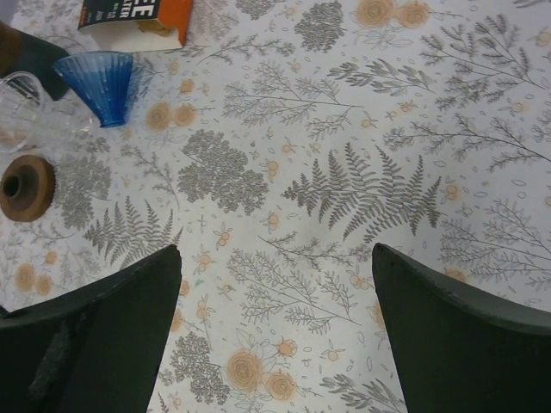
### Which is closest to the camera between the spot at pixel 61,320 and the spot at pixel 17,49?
The spot at pixel 61,320.

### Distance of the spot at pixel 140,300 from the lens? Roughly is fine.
4 inches.

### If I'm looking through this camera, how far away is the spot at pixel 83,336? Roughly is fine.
3 inches.

